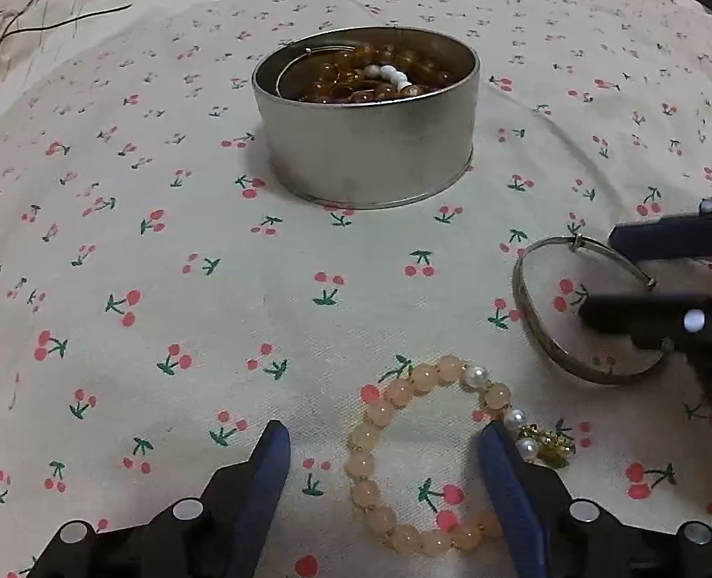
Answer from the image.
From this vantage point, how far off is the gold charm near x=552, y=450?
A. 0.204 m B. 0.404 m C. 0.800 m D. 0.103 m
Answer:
D
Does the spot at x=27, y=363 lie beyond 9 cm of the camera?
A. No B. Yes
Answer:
B
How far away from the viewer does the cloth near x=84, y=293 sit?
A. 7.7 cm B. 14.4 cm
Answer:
B
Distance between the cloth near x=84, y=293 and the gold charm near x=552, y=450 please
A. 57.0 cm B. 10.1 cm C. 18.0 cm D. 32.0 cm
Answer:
C
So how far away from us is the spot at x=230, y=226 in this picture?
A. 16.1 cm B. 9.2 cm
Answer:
A
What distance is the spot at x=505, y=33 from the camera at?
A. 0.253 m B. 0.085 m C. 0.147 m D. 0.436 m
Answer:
A
